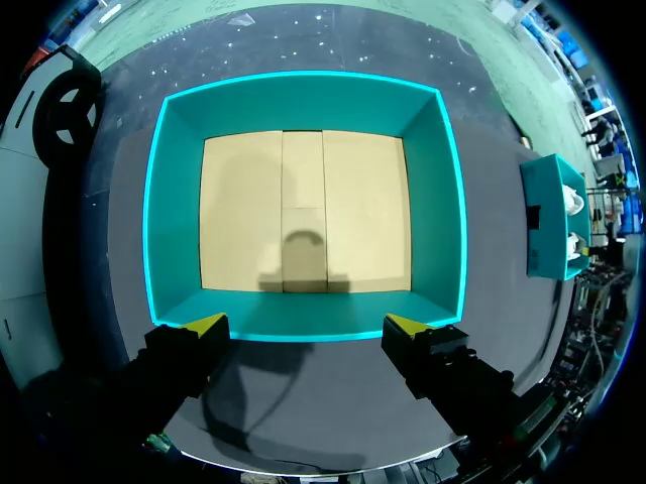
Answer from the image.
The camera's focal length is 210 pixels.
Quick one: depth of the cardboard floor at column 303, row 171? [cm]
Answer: 32.6
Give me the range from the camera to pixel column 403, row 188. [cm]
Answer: 33.3
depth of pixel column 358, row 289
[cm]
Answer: 33.2
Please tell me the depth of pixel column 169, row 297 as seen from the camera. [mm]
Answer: 225
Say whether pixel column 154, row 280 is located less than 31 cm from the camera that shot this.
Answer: yes
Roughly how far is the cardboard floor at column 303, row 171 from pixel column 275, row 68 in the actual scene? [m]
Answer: 0.247
